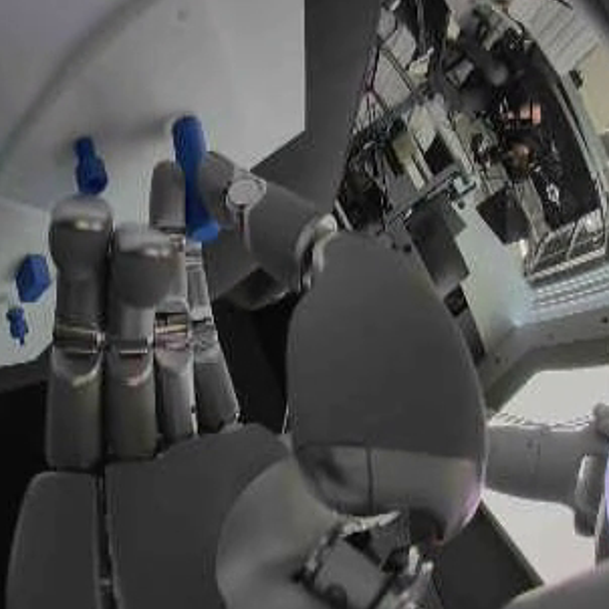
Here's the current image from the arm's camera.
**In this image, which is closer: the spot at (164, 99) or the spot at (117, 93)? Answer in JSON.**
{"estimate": "spot at (117, 93)"}

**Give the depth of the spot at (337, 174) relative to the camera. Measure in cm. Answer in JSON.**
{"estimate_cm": 40.3}

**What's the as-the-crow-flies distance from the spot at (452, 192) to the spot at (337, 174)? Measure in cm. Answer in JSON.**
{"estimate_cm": 126.3}

